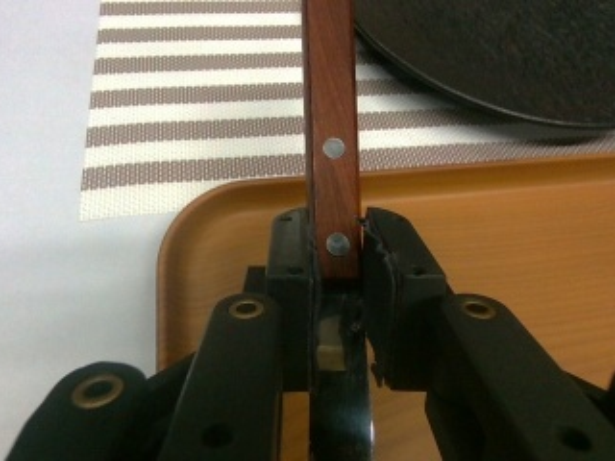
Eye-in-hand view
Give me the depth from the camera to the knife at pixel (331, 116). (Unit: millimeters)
The knife at pixel (331, 116) sits about 97 millimeters away.
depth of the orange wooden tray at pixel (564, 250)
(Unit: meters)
Roughly 0.173 meters.
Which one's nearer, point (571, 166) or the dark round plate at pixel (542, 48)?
Point (571, 166), by the look of it.
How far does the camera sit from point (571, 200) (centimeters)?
About 18.5 centimeters.
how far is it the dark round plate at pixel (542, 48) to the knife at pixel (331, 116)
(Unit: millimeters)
I get 194 millimeters.
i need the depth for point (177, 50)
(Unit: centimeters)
I'd estimate 21.0 centimeters.
